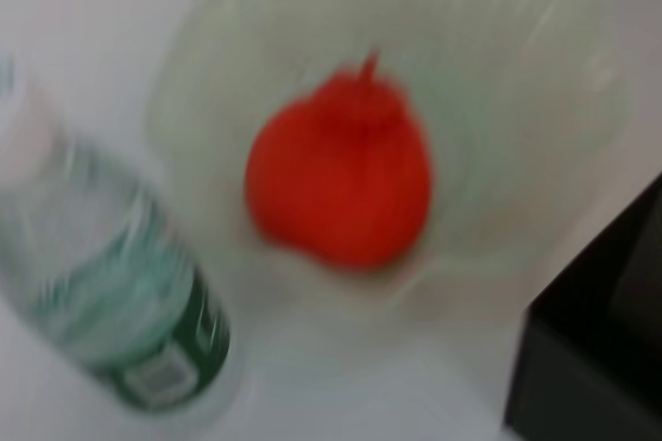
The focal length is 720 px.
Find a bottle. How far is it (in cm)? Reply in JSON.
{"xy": [84, 253], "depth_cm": 22.4}
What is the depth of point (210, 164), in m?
0.351
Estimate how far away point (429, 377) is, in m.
0.325
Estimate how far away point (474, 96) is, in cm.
38.6
